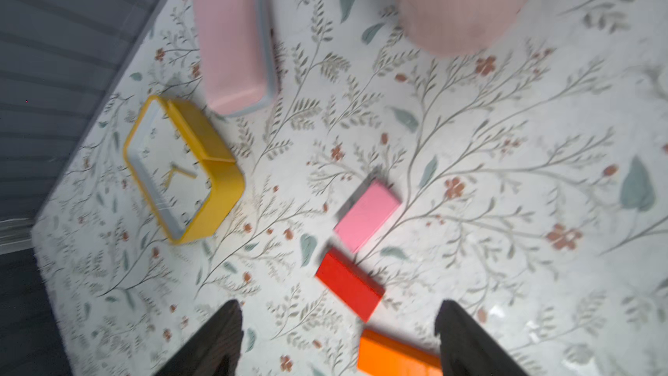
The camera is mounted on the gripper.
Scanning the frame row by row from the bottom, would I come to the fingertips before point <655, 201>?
Yes

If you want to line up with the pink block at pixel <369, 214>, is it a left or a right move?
right

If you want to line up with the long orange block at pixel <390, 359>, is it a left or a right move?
right

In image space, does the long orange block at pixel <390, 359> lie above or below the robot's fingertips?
Below

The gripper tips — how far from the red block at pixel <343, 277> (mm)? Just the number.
150

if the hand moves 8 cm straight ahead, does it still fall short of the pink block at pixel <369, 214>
Yes

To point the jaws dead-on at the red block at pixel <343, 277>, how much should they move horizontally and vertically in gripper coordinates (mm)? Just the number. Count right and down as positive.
[-2, 104]

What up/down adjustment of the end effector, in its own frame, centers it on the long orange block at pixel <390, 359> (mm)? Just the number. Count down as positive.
150

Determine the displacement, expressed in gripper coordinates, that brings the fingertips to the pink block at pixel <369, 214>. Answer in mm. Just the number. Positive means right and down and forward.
[20, 49, 123]

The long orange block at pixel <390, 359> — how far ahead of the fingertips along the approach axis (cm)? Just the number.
6.8

